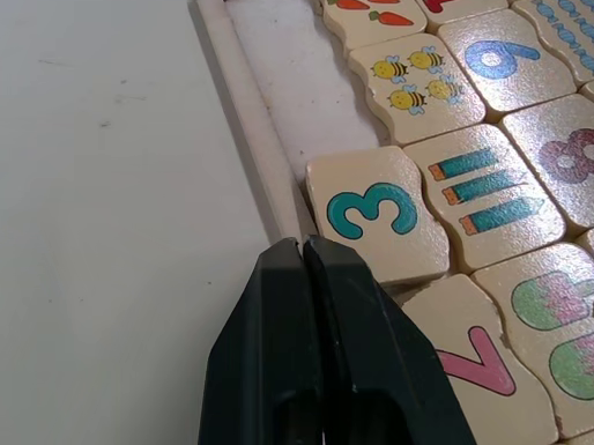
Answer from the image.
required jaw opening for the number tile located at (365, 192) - 2.7 cm
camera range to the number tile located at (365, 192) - 11.3 cm
